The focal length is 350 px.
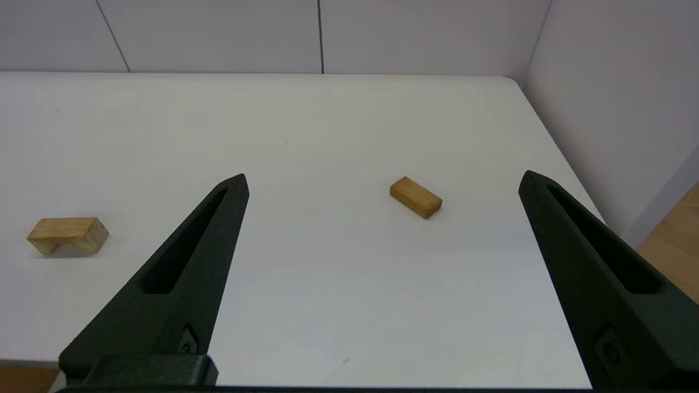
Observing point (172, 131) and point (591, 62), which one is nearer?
point (591, 62)

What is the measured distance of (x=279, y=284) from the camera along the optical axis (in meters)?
0.327

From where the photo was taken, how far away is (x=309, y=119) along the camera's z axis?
55.3cm

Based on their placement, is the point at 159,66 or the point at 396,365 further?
the point at 159,66

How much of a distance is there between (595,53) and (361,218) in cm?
38.9

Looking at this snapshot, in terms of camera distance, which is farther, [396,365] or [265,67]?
[265,67]

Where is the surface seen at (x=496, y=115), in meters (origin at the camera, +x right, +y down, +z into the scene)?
(0.230, -0.135, 0.557)

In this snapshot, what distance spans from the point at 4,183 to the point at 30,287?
0.684 ft

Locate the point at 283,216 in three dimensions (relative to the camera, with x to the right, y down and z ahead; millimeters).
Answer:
(-75, 18, 393)

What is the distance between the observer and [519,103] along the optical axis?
0.584m

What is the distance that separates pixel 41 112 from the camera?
585mm

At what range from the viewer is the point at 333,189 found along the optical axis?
42.7 centimetres

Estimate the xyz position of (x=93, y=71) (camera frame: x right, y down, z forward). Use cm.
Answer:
(-52.3, -26.2, 71.1)

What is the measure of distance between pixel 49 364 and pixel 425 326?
0.303 m

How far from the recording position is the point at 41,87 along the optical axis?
0.658 m

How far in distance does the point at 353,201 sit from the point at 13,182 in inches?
17.09

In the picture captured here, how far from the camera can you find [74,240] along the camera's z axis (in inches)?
13.46

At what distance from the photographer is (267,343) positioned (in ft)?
0.936

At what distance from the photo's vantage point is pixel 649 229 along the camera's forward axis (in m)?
0.385

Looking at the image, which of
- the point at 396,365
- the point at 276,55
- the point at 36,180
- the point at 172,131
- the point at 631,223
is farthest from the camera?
the point at 276,55

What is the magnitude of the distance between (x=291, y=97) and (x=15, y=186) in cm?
39.5

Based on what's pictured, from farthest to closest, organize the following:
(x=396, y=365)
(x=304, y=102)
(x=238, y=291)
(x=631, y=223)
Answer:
(x=304, y=102) > (x=631, y=223) > (x=238, y=291) > (x=396, y=365)

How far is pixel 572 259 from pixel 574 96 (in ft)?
1.718
